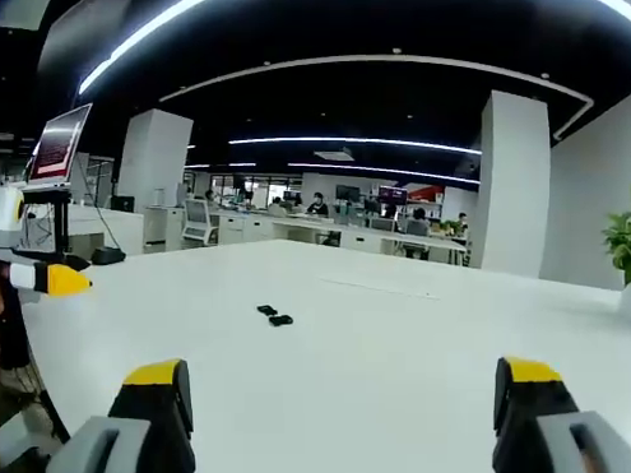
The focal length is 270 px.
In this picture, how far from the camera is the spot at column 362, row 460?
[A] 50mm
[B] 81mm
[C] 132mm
[C]
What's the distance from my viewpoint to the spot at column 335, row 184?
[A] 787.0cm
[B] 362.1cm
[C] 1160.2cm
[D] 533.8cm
[D]
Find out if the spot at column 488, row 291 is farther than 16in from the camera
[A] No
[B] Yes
[B]
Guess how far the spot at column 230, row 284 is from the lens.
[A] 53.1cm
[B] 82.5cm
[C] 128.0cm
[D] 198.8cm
[A]
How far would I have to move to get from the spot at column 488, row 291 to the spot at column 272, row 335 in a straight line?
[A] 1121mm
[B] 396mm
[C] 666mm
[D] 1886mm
[C]
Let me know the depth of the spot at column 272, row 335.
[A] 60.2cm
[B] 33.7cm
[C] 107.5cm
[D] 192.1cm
[B]
